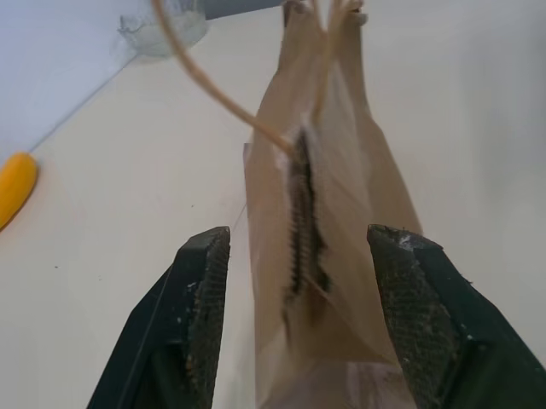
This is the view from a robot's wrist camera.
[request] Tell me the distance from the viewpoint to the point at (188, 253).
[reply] About 0.078 metres
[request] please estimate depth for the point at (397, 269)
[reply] About 0.081 metres
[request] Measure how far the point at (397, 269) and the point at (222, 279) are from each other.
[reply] About 0.044 metres
